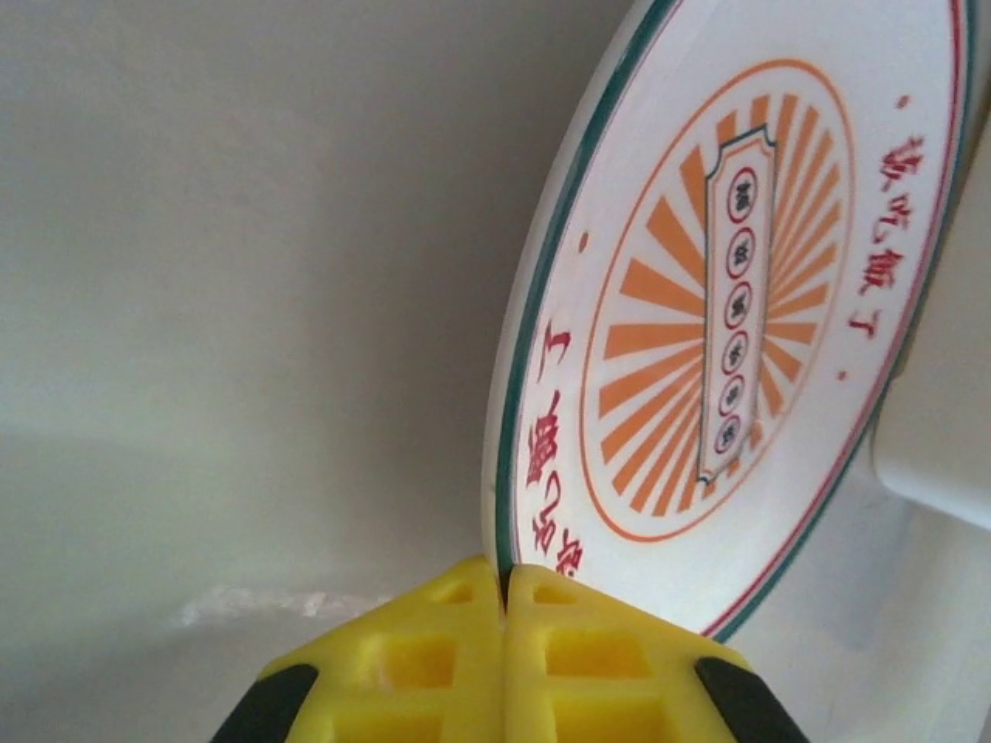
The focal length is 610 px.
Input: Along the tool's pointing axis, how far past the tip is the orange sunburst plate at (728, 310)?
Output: Something like 6.1 cm.
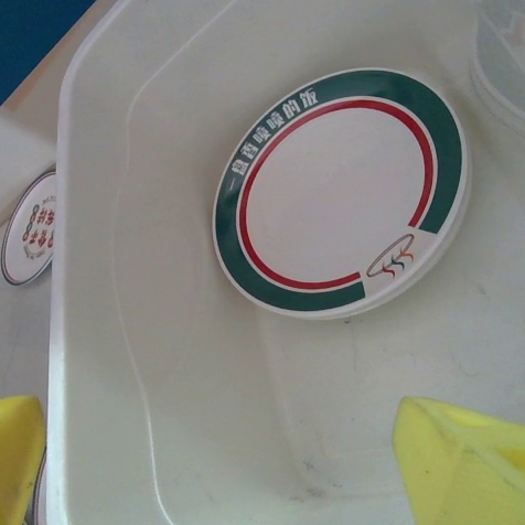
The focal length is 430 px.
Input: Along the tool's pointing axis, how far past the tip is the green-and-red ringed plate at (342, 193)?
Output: Something like 22.2 cm.
